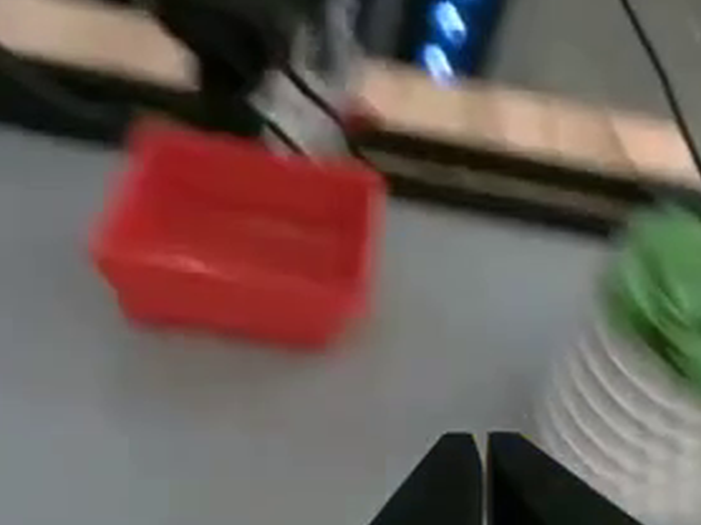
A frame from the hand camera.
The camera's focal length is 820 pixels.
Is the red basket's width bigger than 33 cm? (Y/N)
N
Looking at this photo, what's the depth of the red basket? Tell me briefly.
53.1 cm from the camera.
